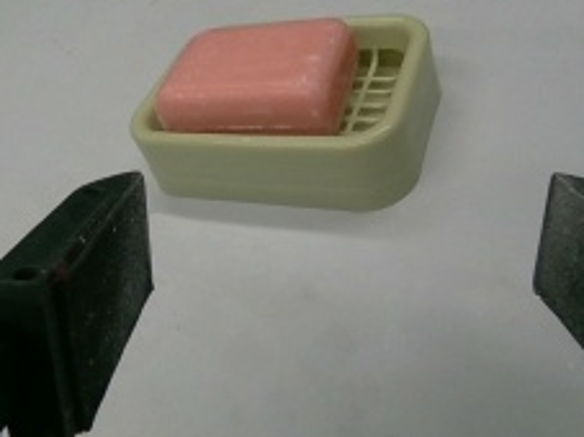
Question: camera to the pale yellow soap dish at (348, 168) distance pls
Answer: 20cm.

Question: Let me know the length of the pink soap bar at (258, 78).
Answer: 8cm.

